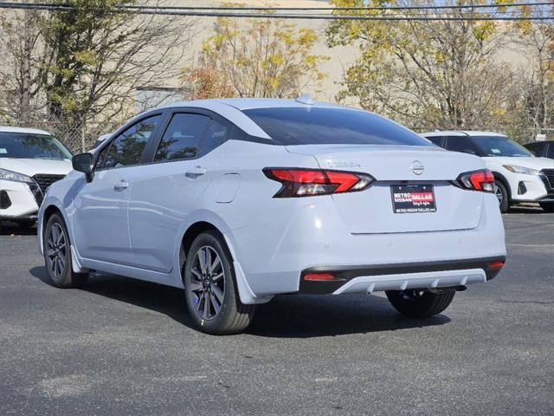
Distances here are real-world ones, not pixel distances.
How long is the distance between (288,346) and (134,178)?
2.18 m

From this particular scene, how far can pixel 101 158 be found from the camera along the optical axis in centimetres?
893

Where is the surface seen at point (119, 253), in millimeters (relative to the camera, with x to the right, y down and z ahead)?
(-1322, 380, 8320)

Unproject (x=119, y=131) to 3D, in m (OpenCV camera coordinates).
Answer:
(-1.39, -0.68, 8.77)

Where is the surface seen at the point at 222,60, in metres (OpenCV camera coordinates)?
(-1.87, -5.09, 34.31)

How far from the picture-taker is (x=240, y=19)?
3603cm

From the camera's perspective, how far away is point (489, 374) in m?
5.90

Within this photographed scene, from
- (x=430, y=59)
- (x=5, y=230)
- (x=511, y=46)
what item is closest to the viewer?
(x=5, y=230)

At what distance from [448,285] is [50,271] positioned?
14.0 ft

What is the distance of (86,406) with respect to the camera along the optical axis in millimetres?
5176

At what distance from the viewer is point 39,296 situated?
29.0ft

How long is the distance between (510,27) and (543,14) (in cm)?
122

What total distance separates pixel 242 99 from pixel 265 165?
153cm

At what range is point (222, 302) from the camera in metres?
6.92

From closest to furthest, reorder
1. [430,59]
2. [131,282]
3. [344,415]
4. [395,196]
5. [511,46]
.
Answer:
1. [344,415]
2. [395,196]
3. [131,282]
4. [430,59]
5. [511,46]

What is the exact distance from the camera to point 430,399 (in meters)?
5.30

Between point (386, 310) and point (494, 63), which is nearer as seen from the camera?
point (386, 310)

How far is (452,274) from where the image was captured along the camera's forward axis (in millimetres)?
6750

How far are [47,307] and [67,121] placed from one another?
1717cm

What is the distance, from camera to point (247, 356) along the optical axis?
21.0ft

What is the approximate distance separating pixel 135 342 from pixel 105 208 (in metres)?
1.99

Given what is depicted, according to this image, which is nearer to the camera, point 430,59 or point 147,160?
point 147,160

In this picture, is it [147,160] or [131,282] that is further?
[131,282]
